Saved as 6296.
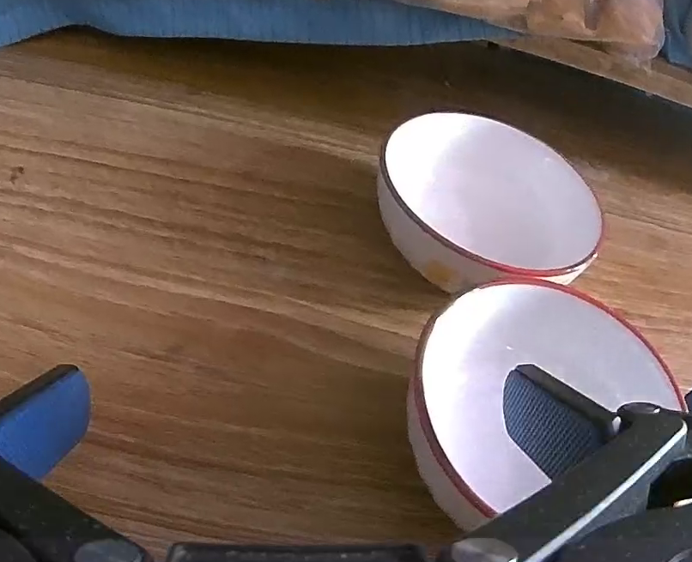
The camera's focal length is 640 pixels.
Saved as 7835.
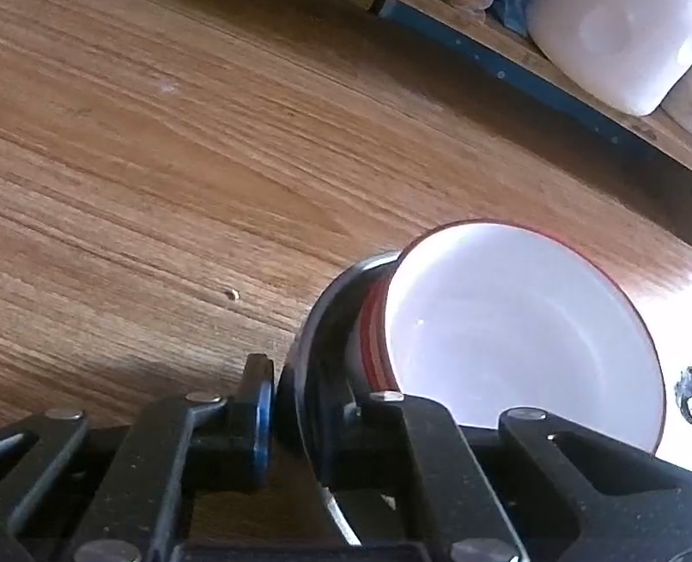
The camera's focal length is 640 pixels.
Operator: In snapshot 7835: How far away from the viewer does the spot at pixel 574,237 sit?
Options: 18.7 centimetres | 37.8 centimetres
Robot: 37.8 centimetres
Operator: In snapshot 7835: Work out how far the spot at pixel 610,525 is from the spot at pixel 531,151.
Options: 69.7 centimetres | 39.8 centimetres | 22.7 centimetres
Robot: 39.8 centimetres
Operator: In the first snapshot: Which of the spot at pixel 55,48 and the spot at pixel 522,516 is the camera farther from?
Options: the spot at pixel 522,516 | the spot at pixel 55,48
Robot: the spot at pixel 55,48
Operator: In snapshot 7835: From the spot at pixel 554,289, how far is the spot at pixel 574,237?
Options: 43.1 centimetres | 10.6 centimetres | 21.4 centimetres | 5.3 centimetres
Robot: 21.4 centimetres
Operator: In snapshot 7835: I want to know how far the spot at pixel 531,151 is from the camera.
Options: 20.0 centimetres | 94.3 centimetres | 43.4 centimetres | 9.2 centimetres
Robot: 43.4 centimetres
